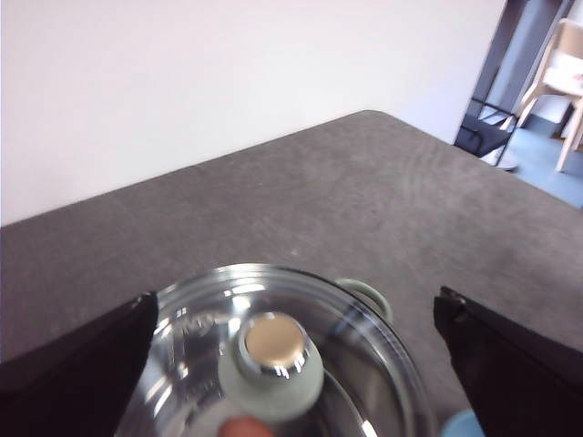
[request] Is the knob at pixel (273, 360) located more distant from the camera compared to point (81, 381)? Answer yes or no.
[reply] yes
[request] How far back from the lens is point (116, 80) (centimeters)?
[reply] Around 59.8 cm.
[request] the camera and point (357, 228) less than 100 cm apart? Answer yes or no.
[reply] yes
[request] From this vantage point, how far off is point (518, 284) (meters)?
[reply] It's roughly 0.632 m from the lens.
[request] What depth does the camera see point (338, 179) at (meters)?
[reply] About 0.808 m from the camera.
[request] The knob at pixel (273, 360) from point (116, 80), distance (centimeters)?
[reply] Best guess: 50.4 cm.
